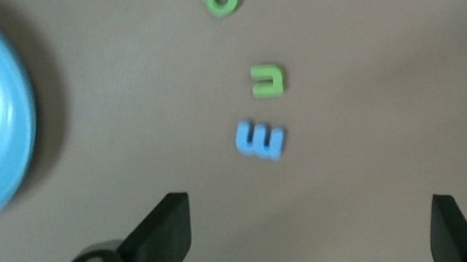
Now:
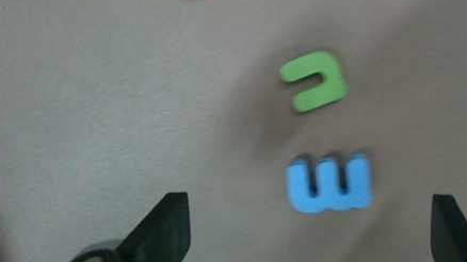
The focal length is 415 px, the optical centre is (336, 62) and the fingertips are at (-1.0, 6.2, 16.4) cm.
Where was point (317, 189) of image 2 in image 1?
[252, 141]
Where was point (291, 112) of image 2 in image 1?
[250, 95]
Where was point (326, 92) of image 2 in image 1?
[271, 89]
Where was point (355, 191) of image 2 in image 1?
[272, 148]
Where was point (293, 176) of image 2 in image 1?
[241, 129]
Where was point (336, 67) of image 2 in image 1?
[280, 78]
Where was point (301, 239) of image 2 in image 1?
[235, 167]
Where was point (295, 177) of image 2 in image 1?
[242, 130]
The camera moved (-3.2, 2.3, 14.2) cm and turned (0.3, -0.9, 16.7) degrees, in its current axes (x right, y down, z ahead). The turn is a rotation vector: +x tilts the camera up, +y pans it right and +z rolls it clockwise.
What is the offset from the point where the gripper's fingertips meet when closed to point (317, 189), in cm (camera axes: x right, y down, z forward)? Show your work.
In image 1: (252, 141)
Lens distortion: small
With the camera's turn undone = (252, 141) rotated by (-0.3, 0.9, -16.7) degrees = (285, 163)
Shift in x = 285 − 317 = -32 px
Pixels from centre = 285 − 336 = -51 px
Depth = (focal length × move right − pixels from centre × move ahead) ÷ shift = (415 × (-3.2) − (-51) × 14.2) ÷ (-32) = (-1328 − (-724.2)) ÷ (-32) = -603.8 ÷ (-32) = 18.9 cm
Right of the camera = (x − centre x) × depth ÷ focal length = (317 − 336) × 18.9 ÷ 415 = -0.9 cm
Down from the camera = (y − centre y) × depth ÷ focal length = (189 − 62) × 18.9 ÷ 415 = 5.8 cm
From the fingertips = (right, down, depth) − fingertips = (-0.9, 5.8, 18.9) − (-1.0, 6.2, 16.4) = (0.1, -0.4, 2.5) cm
If I closed now, would that point be between the fingertips? no
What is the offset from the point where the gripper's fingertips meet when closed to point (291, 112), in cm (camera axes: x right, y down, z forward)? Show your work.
In image 1: (250, 95)
Lens distortion: small
With the camera's turn undone = (250, 95) rotated by (-0.3, 0.9, -16.7) degrees = (270, 119)
Shift in x = 270 − 291 = -21 px
Pixels from centre = 270 − 336 = -66 px
Depth = (focal length × move right − pixels from centre × move ahead) ÷ shift = (415 × (-3.2) − (-66) × 14.2) ÷ (-21) = (-1328 − (-937.2)) ÷ (-21) = -390.8 ÷ (-21) = 18.6 cm
Right of the camera = (x − centre x) × depth ÷ focal length = (291 − 336) × 18.6 ÷ 415 = -2.0 cm
Down from the camera = (y − centre y) × depth ÷ focal length = (112 − 62) × 18.6 ÷ 415 = 2.2 cm
From the fingertips = (right, down, depth) − fingertips = (-2.0, 2.2, 18.6) − (-1.0, 6.2, 16.4) = (-1.0, -4.0, 2.2) cm
If I closed now, would that point be between the fingertips? no
